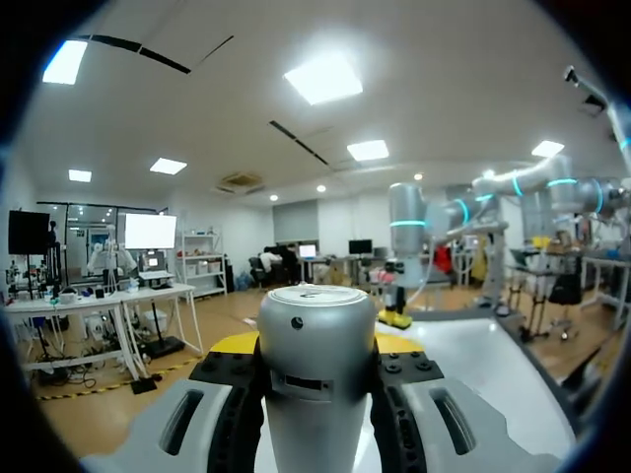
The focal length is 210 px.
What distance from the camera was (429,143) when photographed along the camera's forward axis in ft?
9.196

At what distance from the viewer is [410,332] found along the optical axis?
1.999 ft

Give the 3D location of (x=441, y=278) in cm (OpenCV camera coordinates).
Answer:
(104.0, 29.9, 157.3)

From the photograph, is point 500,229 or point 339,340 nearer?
point 339,340

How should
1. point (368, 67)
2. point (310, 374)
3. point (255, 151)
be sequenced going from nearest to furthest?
point (310, 374) → point (368, 67) → point (255, 151)

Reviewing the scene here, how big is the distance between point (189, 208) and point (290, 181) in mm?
2508

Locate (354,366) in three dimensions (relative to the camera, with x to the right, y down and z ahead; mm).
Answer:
(13, 47, 70)

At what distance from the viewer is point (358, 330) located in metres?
0.074

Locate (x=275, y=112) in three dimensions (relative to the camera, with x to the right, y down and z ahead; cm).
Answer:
(-53.3, -155.6, 209.0)

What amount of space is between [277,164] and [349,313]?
3916mm

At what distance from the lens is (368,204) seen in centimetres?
498.8

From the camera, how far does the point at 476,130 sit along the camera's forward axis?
212.1 centimetres

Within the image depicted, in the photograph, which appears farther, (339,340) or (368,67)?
(368,67)

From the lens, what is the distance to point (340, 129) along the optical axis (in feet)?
8.436

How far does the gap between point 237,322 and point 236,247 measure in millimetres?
2821

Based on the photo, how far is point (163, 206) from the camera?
162.22 inches

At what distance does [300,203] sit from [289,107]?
3.627 m

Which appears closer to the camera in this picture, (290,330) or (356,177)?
(290,330)

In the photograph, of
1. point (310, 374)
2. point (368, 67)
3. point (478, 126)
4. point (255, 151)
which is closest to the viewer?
point (310, 374)

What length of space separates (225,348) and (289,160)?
375.8cm

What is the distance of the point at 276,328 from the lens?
74 millimetres

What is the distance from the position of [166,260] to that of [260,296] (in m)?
2.550

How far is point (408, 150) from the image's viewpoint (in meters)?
3.120
